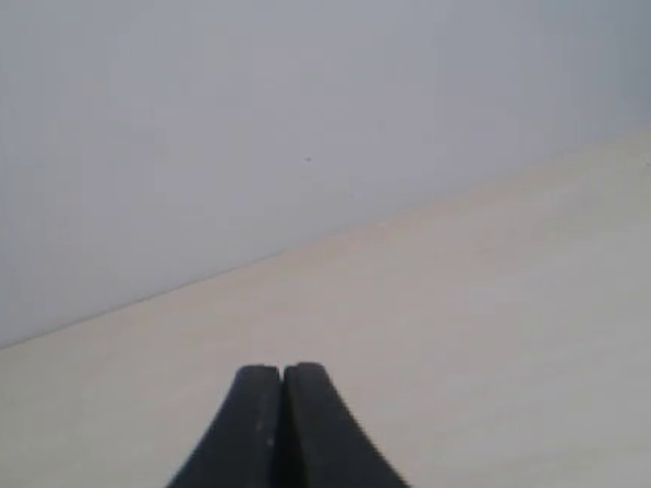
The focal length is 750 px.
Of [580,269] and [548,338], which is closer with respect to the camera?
[548,338]

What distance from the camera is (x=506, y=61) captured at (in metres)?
0.66

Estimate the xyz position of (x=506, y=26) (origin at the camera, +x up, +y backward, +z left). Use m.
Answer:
(0.187, -0.648, -0.154)

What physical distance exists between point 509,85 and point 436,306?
0.23 meters

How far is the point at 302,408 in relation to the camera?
0.329 feet

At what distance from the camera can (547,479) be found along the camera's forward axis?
0.40 m

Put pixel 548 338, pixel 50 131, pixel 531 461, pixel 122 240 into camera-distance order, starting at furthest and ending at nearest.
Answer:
pixel 122 240
pixel 50 131
pixel 548 338
pixel 531 461

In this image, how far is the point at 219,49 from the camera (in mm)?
603

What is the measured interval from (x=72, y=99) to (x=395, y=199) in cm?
30.0

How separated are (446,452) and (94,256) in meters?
0.37

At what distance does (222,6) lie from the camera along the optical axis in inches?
23.18

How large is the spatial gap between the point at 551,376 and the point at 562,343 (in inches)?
1.28

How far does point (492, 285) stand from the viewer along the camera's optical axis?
1.848 feet

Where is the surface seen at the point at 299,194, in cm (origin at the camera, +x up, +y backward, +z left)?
(4.5, -67.7, 2.3)

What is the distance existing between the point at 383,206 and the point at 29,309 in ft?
1.11

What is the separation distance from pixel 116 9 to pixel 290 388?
0.53 meters

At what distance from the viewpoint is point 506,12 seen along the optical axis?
642mm

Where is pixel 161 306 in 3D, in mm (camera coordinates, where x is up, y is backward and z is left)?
(-57, -670, 148)

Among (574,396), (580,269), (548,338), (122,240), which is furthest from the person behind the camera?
(122,240)

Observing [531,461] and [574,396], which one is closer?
[531,461]

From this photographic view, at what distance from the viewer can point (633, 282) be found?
1.717 ft

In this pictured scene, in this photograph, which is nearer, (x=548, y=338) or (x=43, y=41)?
(x=548, y=338)

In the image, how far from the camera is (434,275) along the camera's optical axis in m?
0.60
